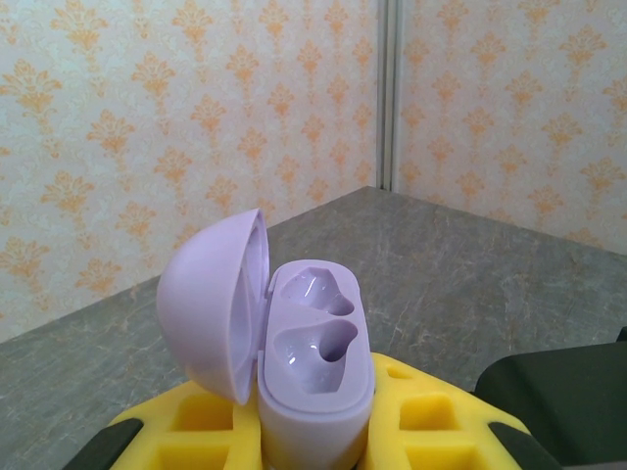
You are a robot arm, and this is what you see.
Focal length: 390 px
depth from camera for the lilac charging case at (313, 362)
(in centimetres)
7
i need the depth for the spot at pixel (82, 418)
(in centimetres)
37
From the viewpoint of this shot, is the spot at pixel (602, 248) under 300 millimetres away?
Nope.
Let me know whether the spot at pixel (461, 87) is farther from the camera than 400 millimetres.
Yep.
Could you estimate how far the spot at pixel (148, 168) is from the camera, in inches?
21
